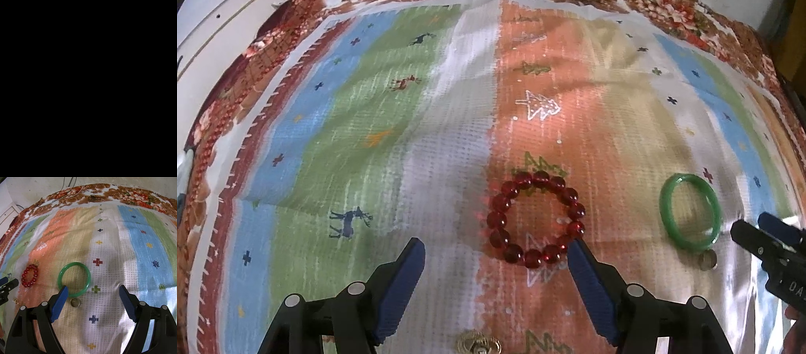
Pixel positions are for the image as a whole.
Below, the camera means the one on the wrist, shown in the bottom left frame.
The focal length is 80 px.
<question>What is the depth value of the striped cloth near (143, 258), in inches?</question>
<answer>6.5 in</answer>
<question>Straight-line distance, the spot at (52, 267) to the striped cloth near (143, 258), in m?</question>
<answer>0.221 m</answer>
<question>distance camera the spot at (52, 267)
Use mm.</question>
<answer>199 mm</answer>
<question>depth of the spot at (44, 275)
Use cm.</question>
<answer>19.3 cm</answer>
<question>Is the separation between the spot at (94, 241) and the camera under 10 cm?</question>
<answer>No</answer>
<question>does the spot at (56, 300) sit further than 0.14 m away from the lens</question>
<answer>No</answer>
